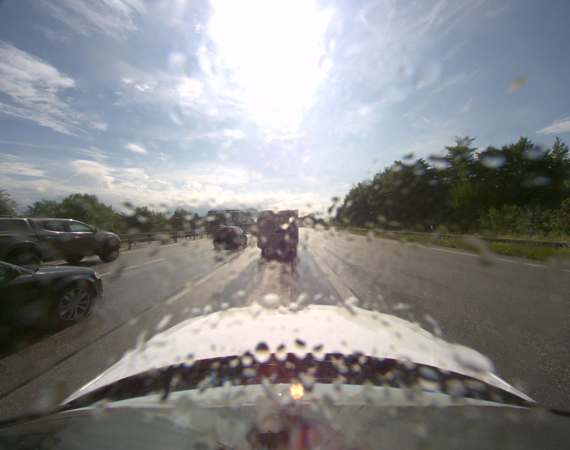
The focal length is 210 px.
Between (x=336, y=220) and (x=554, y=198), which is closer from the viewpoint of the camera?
(x=554, y=198)

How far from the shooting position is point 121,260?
9.40m

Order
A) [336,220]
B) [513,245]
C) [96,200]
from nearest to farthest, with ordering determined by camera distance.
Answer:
1. [513,245]
2. [96,200]
3. [336,220]

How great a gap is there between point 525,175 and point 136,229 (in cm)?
6502

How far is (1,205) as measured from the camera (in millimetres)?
33874

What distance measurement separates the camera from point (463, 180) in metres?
18.1

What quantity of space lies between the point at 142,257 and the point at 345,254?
394 inches

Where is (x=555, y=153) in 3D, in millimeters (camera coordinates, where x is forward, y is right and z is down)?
(18777, 23445, -6125)

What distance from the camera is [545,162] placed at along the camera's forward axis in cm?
1857

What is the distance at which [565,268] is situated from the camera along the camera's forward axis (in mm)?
6834

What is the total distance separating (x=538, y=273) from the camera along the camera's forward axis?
630 cm

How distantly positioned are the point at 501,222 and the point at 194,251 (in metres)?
19.8

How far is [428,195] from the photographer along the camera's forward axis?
2328cm

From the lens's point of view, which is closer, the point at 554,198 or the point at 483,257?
the point at 483,257

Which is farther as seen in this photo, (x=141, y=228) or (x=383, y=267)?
(x=141, y=228)

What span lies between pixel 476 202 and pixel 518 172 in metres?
6.84

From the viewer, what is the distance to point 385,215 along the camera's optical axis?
3160 centimetres

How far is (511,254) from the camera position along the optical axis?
9789 mm

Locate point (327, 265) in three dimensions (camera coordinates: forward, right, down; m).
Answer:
(7.77, 1.39, 1.51)

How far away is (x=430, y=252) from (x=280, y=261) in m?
8.10

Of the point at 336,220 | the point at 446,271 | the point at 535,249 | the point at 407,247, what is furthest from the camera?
the point at 336,220

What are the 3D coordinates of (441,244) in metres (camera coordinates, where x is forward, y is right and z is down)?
(14.30, 10.25, 1.39)

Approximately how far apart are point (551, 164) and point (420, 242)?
15237mm
